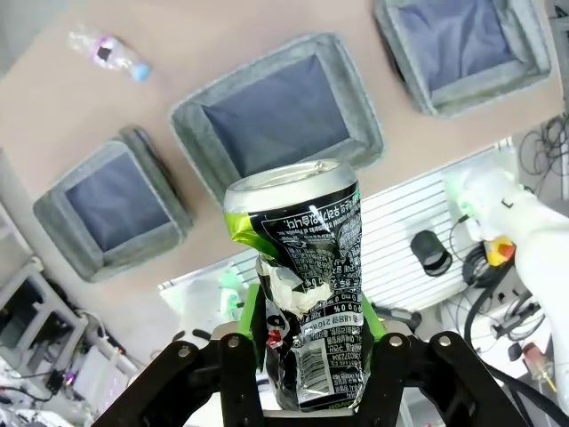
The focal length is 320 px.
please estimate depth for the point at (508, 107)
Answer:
~51.5 cm
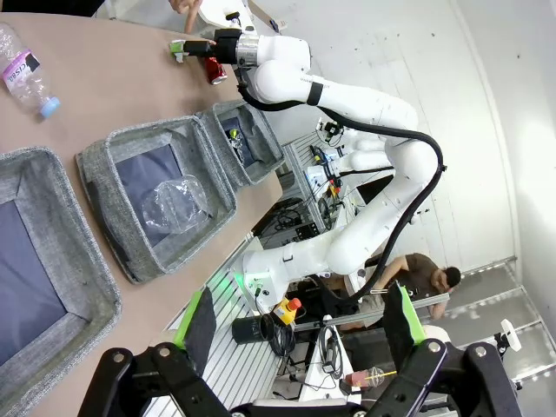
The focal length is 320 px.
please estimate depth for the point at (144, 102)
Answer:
~57.9 cm
